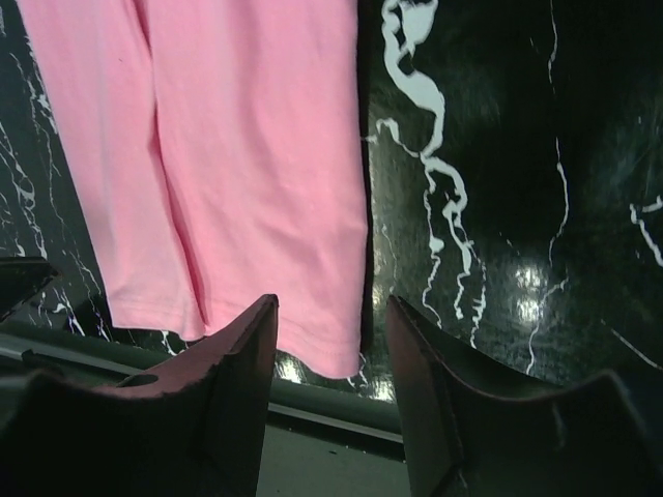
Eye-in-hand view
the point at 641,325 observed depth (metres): 0.171
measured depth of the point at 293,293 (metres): 0.231
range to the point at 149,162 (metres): 0.251
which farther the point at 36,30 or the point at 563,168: point at 36,30
